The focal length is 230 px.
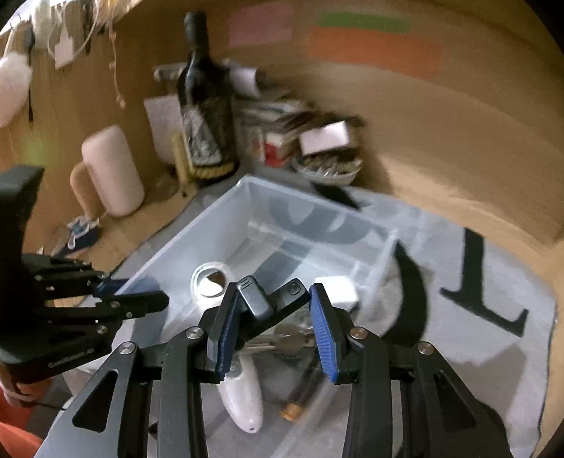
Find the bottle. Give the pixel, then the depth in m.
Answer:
[202,112], 0.246 m

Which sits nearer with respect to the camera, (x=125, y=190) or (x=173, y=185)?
(x=125, y=190)

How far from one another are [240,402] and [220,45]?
22.16 inches

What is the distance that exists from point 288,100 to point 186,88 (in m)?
0.163

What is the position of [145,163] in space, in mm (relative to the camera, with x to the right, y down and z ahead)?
(-272, -134, 383)

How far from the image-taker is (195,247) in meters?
0.196

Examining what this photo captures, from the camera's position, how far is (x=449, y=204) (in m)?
0.304

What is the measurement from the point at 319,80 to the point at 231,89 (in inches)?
5.95

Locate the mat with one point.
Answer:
(482, 344)

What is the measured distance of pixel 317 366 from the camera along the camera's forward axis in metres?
0.164

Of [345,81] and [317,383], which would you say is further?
[345,81]

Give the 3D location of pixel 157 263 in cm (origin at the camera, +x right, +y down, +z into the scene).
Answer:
(-9.9, 2.7, 16.0)

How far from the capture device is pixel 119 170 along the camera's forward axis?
0.287m

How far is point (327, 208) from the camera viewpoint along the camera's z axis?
202mm

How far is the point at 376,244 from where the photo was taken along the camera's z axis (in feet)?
0.638

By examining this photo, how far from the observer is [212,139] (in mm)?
274

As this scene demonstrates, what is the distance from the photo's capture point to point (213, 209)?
0.203 m

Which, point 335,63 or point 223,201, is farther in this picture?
point 335,63

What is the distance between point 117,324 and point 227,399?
94 mm
